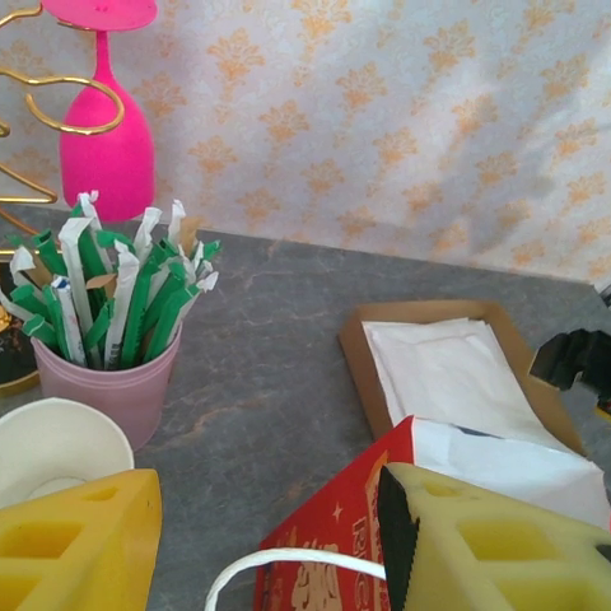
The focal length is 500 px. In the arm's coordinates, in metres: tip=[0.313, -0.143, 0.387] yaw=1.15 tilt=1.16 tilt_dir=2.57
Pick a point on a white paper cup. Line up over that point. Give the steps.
White paper cup: at (0, 460)
Where the gripper would land: below the picture
Error right in the picture ≈ -0.094 m
Error up in the picture ≈ 0.083 m
Picture right, in the arm's axes = (cos(yaw), sin(yaw)) = (cos(1.15), sin(1.15)) = (0.408, 0.913)
Picture up, in the arm's axes = (-sin(yaw), cos(yaw)) = (-0.913, 0.408)
Move = error right * picture right + error up * picture up = -0.094 * (0.408, 0.913) + 0.083 * (-0.913, 0.408) = (-0.114, -0.052) m
Goal = tip + move = (0.313, -0.143) + (-0.114, -0.052) = (0.199, -0.195) m
Length of the move = sqrt((-0.114)^2 + (-0.052)^2) = 0.125 m
Lined up to begin with (within 0.02 m)? 0.125 >= 0.02, so no
